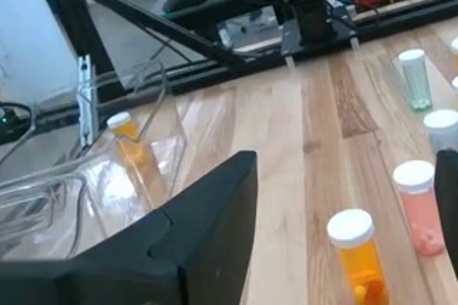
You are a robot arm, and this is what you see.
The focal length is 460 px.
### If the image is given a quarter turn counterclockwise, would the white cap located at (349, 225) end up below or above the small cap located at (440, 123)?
Below

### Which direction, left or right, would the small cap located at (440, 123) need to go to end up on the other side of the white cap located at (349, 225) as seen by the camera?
Left

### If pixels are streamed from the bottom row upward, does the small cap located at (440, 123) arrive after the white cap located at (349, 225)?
Yes

